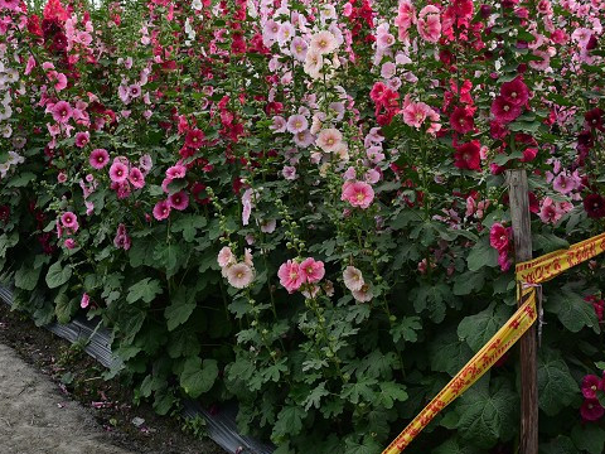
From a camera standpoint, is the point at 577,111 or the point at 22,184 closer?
the point at 577,111

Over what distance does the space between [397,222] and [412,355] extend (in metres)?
0.57

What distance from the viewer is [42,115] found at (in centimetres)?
523

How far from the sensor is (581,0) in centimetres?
346

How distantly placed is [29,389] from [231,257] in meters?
1.91

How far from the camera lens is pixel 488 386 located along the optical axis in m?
2.90

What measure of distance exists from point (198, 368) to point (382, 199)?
1.31m

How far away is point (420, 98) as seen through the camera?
3.07 meters

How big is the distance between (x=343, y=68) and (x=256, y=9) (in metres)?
0.90

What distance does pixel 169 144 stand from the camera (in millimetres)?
4184

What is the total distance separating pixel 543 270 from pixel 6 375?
326cm

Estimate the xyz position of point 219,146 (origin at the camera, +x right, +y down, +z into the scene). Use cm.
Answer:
(-41, -40, 385)

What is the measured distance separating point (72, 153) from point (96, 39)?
771 mm

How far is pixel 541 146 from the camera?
10.1 ft

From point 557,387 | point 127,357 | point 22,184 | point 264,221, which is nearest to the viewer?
point 557,387

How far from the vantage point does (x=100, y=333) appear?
4779 millimetres

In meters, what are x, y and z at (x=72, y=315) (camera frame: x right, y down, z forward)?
(-1.46, 0.56, 4.90)

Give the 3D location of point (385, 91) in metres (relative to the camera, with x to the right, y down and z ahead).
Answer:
(0.31, -0.52, 3.00)

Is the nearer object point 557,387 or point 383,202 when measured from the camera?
point 557,387

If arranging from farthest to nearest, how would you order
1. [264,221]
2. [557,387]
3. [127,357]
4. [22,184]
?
1. [22,184]
2. [127,357]
3. [264,221]
4. [557,387]

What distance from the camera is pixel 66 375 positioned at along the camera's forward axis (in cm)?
461

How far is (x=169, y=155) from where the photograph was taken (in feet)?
13.3

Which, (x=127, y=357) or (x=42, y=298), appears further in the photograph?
(x=42, y=298)
